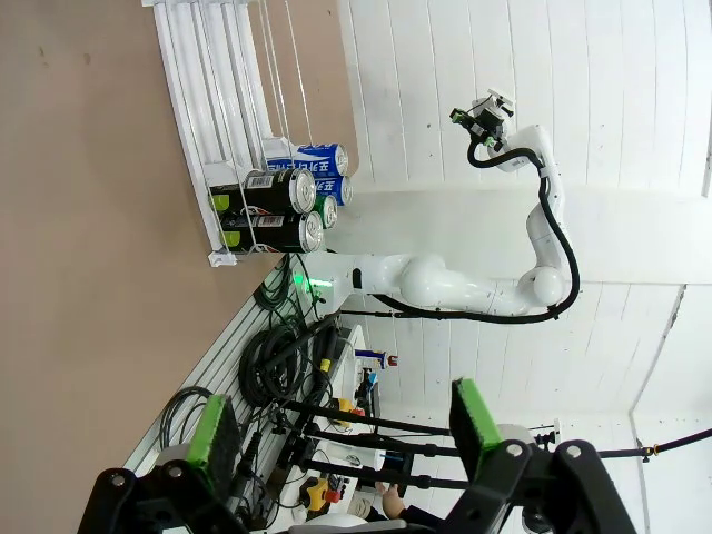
Determine whether point (55, 426) is located at a distance greater than 450 mm from the camera. Reply YES or NO.
=> NO
Camera-to-point (111, 512) range?
=> 82 mm
Find the distance between point (107, 145) and the camera.
=> 353 mm
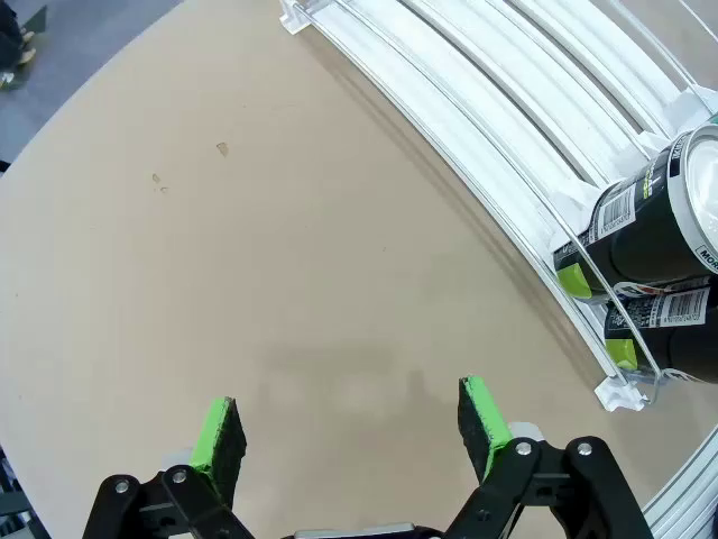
Determine whether point (367, 124) is located at a distance greater than 500 mm from the camera. Reply YES or NO.
=> NO
Camera-to-point (562, 257) range?
=> 212 mm
Find the distance between point (140, 371) and the camera.
=> 262 mm
